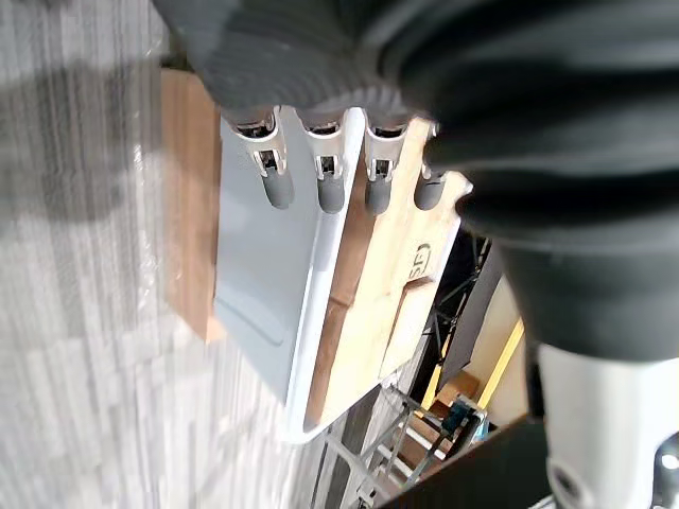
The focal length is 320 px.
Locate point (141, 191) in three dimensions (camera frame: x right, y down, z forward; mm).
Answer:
(-395, -139, 604)

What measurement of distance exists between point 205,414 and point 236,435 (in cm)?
25.4

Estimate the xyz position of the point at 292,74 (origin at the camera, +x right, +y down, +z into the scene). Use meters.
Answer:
(-0.014, -0.045, 0.076)

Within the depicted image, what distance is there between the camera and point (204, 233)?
553mm

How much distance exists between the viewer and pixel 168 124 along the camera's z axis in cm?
56.5

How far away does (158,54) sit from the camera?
0.536 meters

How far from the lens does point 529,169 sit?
0.161 feet

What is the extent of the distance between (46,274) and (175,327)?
1.003 ft

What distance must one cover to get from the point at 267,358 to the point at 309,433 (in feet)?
0.462

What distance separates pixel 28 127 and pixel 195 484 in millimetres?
1217

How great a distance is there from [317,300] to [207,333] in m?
0.334

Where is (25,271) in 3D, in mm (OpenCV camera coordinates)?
(-537, 13, 521)

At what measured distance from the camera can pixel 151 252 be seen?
661 millimetres

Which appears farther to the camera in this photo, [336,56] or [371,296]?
[371,296]

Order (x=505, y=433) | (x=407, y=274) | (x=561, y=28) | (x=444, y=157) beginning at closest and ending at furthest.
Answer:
(x=561, y=28), (x=444, y=157), (x=505, y=433), (x=407, y=274)

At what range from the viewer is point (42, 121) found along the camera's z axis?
0.463 m

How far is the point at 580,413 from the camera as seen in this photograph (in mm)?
61

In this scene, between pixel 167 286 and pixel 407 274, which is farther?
pixel 167 286

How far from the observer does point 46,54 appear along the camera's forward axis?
43.5 cm

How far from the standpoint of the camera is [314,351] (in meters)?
0.428

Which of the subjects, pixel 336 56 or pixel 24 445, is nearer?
pixel 336 56

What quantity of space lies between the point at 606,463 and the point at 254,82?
0.114 m

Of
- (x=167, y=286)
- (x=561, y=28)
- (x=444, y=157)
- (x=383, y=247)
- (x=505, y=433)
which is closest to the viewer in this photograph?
(x=561, y=28)
